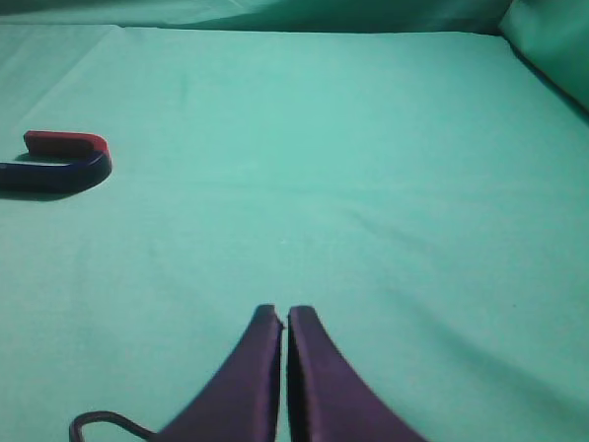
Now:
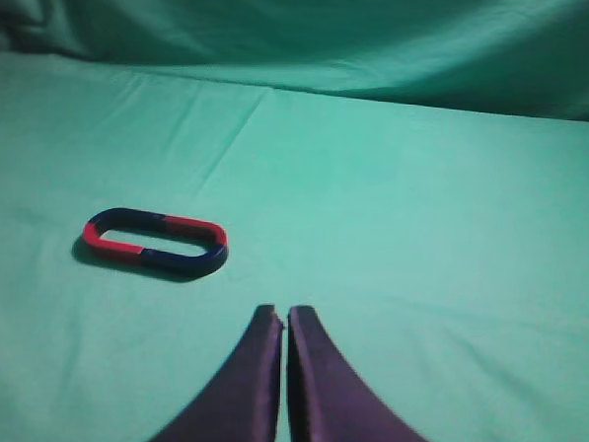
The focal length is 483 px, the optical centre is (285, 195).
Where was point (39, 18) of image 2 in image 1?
out of view
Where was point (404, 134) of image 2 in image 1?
[268, 55]
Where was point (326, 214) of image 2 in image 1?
[184, 127]
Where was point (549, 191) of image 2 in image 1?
[418, 87]
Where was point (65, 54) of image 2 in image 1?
out of view
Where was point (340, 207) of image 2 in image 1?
[201, 120]
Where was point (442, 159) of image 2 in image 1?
[310, 71]
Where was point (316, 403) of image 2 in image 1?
on the gripper
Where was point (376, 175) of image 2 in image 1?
[240, 89]
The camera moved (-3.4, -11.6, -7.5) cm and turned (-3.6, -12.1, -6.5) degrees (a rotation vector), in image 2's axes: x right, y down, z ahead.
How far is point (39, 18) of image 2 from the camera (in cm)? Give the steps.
Match in image 1: out of view, so can't triangulate
Depth by eye ≈ 81.1 cm
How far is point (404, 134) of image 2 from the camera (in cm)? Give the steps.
Match in image 1: (268, 55)
Lens distortion: small
Without the rotation = (268, 55) rotated by (3.6, 12.1, 6.5) degrees = (390, 23)
Disparity in y = 23 − 134 = -111 px
Pixels from centre = 23 − 195 = -172 px
Depth = (focal length × move down − pixels from centre × move ahead) / disparity = (483 × (-11.6) − (-172) × (-7.5)) / (-111) = (-5602.8 − 1290) / (-111) = -6892.8 / (-111) = 62.1 cm
